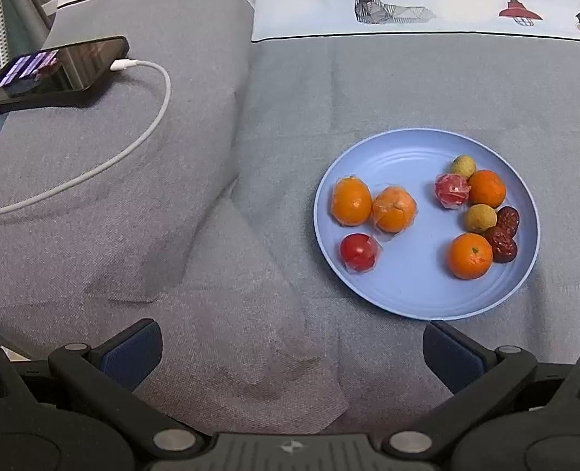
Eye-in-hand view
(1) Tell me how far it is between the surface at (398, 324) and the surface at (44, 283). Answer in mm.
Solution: approximately 253 mm
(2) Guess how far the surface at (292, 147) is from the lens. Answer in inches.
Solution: approximately 16.6 in
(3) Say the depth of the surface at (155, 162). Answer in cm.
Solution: approximately 27.2 cm
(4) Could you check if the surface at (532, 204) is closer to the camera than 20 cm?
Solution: no
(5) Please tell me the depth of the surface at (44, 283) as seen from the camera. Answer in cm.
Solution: approximately 20.4 cm
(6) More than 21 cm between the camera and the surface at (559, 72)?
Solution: yes
